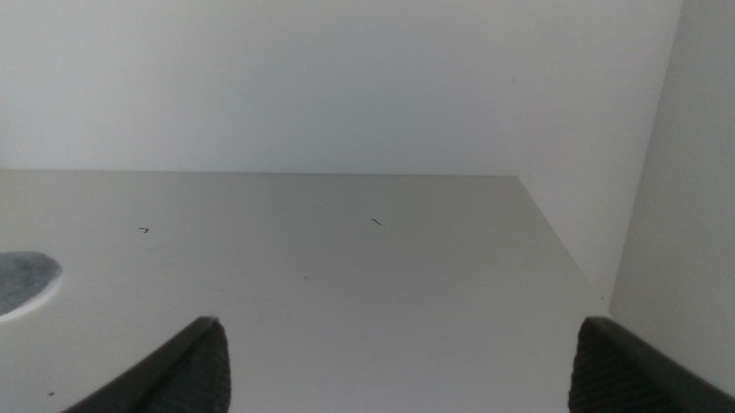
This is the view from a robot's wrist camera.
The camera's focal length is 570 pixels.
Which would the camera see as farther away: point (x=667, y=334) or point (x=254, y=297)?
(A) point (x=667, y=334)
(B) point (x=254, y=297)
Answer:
A
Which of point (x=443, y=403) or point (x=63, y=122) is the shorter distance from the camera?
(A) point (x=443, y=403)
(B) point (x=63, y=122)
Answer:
A
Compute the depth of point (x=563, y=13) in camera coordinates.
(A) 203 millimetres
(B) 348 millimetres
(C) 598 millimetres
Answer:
C
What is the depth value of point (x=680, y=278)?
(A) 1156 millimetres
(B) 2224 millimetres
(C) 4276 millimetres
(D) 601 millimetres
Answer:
D
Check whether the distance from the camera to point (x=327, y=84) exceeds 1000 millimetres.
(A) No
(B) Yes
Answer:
A
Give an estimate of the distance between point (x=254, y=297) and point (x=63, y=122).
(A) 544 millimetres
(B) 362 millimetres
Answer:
B
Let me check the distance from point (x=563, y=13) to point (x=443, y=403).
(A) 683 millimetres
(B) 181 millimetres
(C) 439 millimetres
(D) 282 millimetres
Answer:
C
